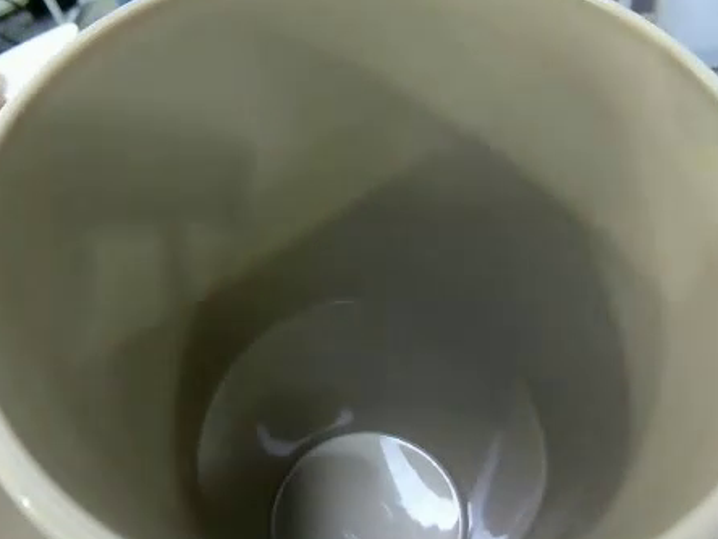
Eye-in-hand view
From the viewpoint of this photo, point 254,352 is 0.122 meters away.
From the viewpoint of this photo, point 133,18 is 0.075 meters away.
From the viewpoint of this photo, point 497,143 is 0.099 meters away.
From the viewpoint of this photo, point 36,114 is 0.069 meters away.
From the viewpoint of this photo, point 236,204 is 0.103 meters away.
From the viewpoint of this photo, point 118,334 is 0.086 meters away.
